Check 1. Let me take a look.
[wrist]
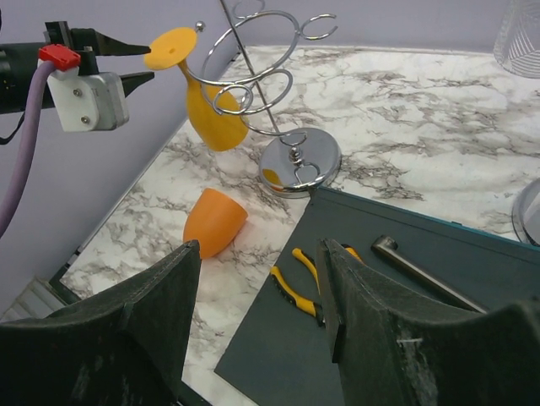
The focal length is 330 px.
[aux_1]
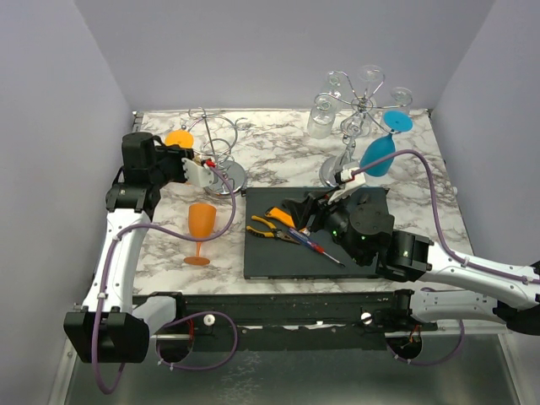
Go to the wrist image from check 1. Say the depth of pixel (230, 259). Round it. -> 21 in
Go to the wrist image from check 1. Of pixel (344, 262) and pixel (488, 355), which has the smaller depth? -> pixel (488, 355)
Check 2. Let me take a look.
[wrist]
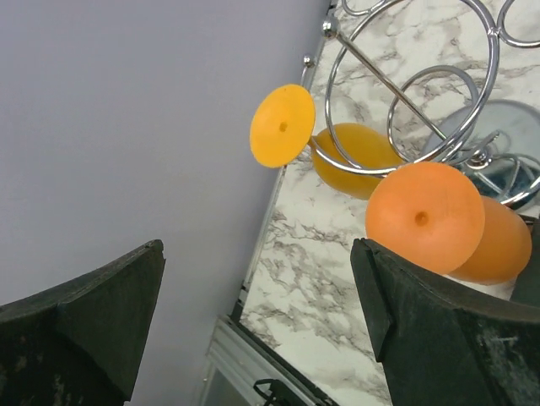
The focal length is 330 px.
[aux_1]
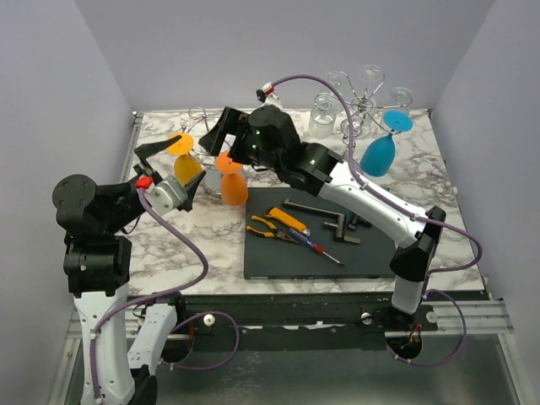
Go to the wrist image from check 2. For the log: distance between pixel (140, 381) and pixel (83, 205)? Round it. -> 14 in
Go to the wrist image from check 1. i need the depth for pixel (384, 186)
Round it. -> 20 in
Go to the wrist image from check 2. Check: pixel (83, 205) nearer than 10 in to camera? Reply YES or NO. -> NO
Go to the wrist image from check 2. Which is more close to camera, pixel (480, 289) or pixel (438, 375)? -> pixel (438, 375)
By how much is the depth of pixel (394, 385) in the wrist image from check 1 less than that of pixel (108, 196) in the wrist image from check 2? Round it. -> 17 in
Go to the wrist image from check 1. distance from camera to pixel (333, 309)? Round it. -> 5 in
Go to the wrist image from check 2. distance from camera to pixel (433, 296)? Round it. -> 3 in
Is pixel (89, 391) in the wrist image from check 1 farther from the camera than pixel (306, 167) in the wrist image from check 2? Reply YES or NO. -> NO
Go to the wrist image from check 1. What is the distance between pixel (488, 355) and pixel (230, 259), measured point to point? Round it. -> 20 in
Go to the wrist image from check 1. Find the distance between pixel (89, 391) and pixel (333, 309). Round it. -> 3 in
